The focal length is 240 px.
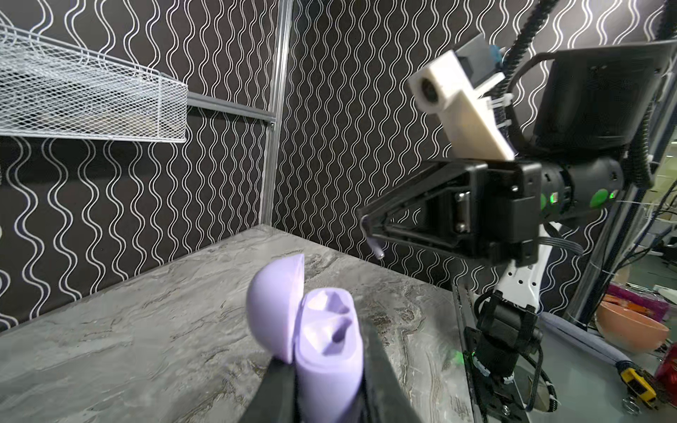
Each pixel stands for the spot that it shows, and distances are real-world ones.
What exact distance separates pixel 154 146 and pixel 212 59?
0.27 meters

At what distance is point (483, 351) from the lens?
0.45 meters

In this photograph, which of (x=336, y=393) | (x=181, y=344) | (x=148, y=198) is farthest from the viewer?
(x=148, y=198)

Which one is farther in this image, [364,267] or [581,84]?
[364,267]

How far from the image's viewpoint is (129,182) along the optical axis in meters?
0.53

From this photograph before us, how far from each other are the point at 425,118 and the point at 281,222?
2.151ft

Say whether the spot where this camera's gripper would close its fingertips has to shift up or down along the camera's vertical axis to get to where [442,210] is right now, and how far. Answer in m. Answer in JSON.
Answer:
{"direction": "up", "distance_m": 0.042}

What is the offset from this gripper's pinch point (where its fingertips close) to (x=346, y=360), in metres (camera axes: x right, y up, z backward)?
(0.004, 0.009, 0.029)

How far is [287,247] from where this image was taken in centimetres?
80.6

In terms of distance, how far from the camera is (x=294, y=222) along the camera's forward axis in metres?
0.97

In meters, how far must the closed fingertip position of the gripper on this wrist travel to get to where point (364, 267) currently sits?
0.70

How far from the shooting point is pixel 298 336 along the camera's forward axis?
72mm

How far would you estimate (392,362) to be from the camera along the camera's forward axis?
44.6 cm

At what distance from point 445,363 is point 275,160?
31.66 inches

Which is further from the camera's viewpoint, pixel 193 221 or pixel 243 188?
pixel 243 188

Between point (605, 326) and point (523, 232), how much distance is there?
0.79 m

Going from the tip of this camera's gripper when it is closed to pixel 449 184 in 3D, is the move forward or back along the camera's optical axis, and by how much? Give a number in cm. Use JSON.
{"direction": "forward", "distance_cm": 7.5}

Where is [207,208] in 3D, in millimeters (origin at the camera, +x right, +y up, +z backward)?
(-389, -31, -736)

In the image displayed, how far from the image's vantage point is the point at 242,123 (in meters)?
0.80

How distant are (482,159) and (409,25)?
2.255 ft

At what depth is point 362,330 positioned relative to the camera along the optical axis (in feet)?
0.27

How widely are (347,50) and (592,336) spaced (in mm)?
981

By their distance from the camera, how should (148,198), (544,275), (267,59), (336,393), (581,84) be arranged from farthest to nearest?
(267,59) → (544,275) → (148,198) → (581,84) → (336,393)

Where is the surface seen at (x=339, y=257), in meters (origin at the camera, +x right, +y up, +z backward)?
(0.023, -0.187, -0.797)

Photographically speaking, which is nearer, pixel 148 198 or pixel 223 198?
pixel 148 198

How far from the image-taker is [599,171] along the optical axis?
0.18 meters

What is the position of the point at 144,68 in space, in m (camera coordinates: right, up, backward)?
(-0.408, 0.262, -0.513)
